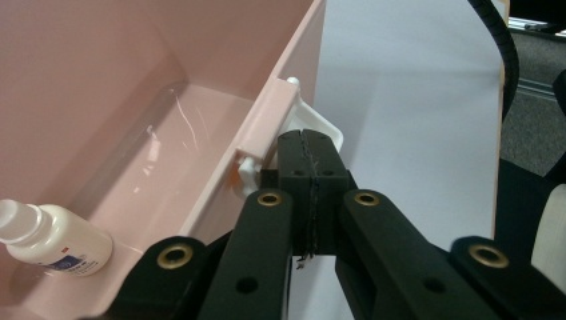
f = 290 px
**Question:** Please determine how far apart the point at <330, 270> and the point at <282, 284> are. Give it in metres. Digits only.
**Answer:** 0.150

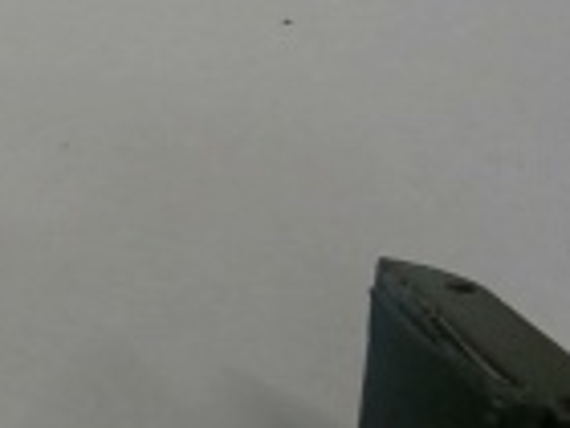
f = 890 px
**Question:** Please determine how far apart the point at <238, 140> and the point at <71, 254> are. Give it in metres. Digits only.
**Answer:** 0.036

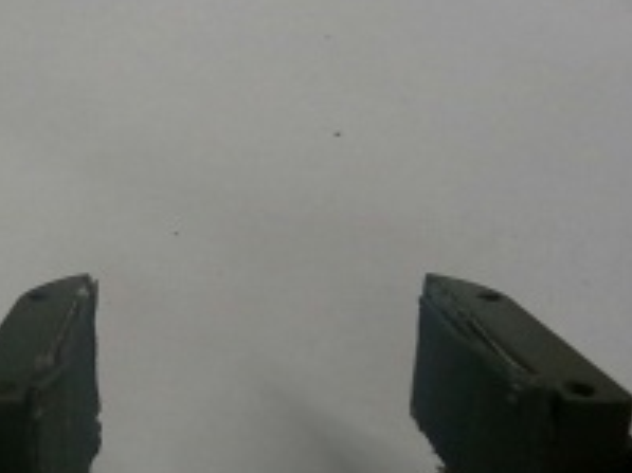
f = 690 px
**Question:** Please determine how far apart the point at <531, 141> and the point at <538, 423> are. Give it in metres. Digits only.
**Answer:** 0.124

